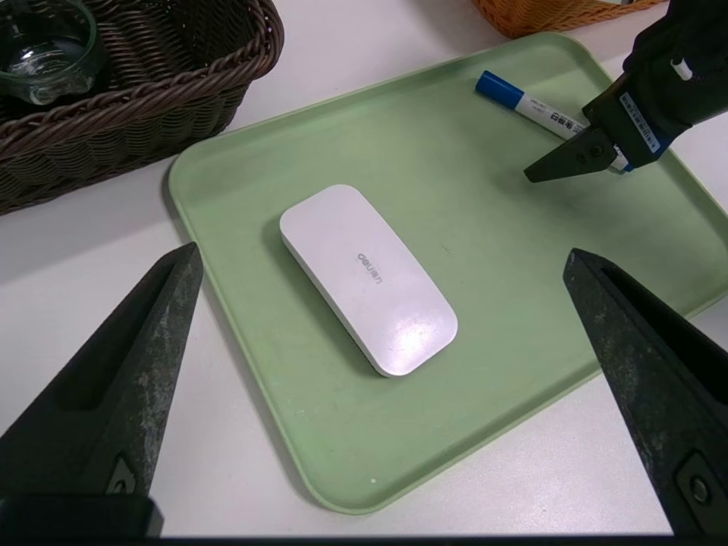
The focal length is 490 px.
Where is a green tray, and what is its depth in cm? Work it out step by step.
Position in the image: (410, 139)
Endpoints: (359, 92), (550, 402)
Size in pixels = √((550 − 359)² + (402 − 92)²) = 364 px
True size ≈ 26.9 cm
Distance = focal length × true size ÷ size in pixels = 490 × 26.9 ÷ 364 = 36.2 cm
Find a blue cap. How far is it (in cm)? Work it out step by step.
Position in the image: (494, 88)
Endpoints: (479, 79), (518, 101)
Size in pixels = √((518 − 479)² + (101 − 79)²) = 45 px
True size ≈ 3.7 cm
Distance = focal length × true size ÷ size in pixels = 490 × 3.7 ÷ 45 = 40.3 cm
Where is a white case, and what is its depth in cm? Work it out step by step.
Position in the image: (366, 274)
Endpoints: (311, 197), (428, 358)
Size in pixels = √((428 − 311)² + (358 − 197)²) = 199 px
True size ≈ 12.8 cm
Distance = focal length × true size ÷ size in pixels = 490 × 12.8 ÷ 199 = 31.5 cm
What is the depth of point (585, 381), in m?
0.319
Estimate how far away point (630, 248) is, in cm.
37.0
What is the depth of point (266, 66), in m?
0.279
